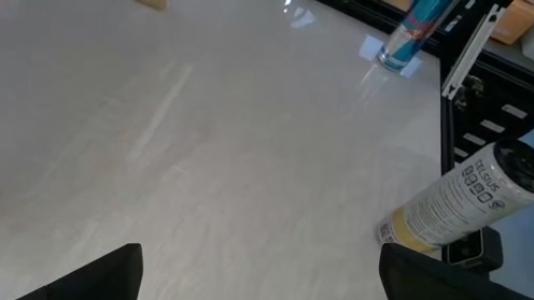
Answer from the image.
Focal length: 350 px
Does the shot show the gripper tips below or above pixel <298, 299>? Above
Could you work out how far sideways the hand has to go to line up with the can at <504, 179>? Right 20.2 cm
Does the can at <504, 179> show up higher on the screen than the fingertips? Yes
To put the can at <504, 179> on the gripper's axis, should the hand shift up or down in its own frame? Down
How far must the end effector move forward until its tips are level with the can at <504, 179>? 15.7 cm
